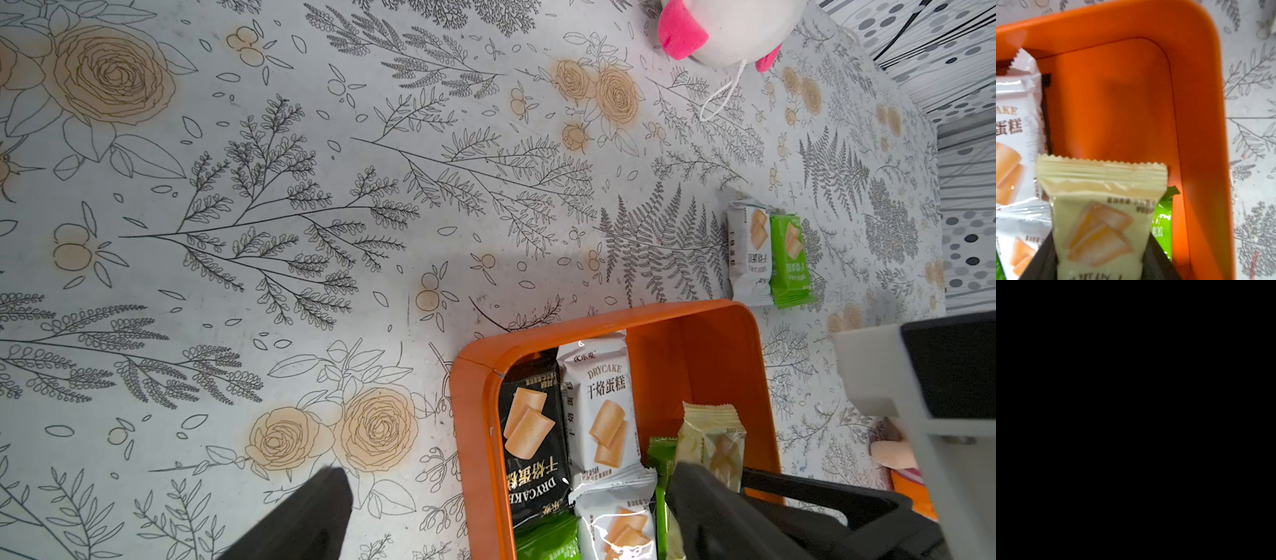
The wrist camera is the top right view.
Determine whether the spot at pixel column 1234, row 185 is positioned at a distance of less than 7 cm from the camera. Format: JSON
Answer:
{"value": false}
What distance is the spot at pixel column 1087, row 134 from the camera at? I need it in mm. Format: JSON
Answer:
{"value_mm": 122}
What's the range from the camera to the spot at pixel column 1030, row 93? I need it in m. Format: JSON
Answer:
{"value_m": 0.086}
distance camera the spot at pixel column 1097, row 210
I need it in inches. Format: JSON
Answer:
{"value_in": 2.9}
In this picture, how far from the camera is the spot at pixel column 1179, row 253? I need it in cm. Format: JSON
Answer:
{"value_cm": 15.3}
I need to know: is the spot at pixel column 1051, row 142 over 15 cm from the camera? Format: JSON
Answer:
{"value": false}
